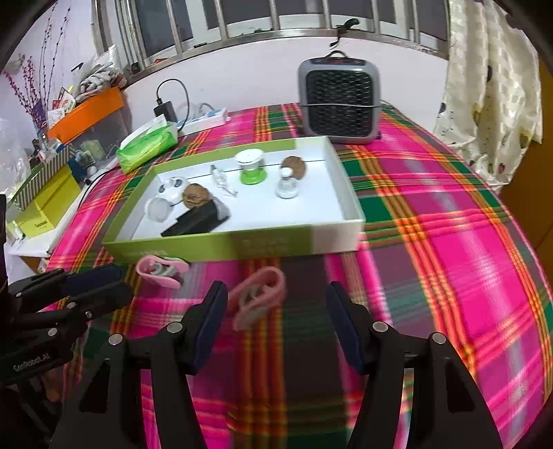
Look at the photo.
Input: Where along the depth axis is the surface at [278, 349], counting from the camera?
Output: About 0.123 metres.
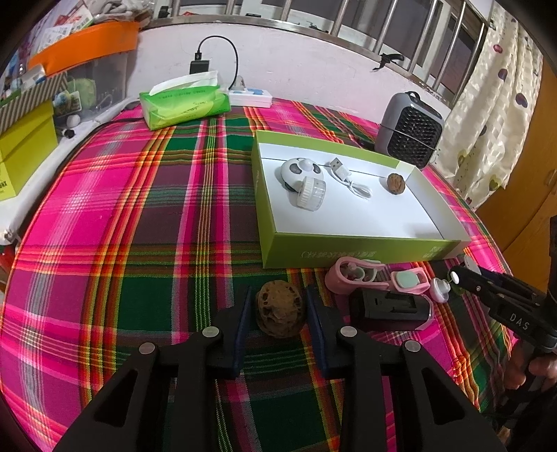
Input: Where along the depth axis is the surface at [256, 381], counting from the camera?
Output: About 0.096 metres.
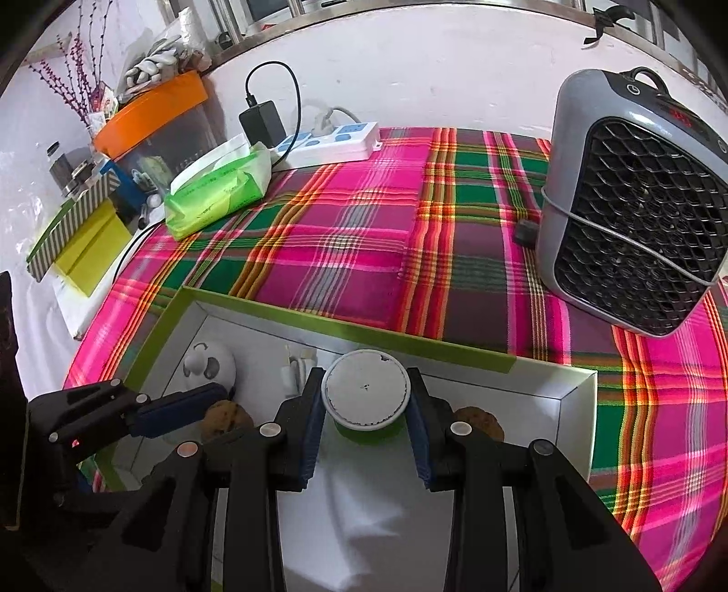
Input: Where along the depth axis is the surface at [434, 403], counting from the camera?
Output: About 0.093 metres.
